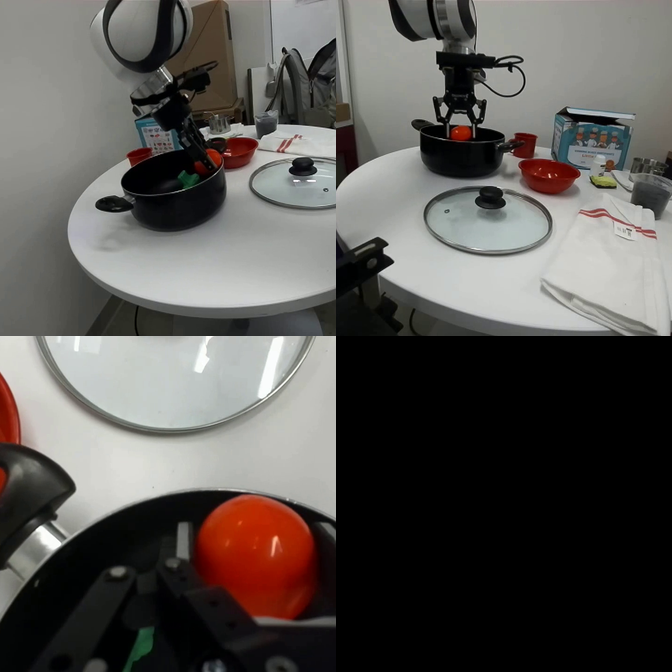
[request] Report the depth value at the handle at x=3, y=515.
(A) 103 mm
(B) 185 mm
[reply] B
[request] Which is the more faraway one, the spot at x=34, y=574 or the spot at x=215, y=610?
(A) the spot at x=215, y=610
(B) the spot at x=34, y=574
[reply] B
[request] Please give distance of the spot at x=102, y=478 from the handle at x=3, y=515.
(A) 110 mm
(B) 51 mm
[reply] A
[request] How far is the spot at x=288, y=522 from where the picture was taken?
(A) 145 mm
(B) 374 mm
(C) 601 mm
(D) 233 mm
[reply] A
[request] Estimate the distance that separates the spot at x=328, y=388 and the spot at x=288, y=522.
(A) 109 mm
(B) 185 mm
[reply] B
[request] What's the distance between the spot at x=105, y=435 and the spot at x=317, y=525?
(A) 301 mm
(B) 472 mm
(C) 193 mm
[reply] C
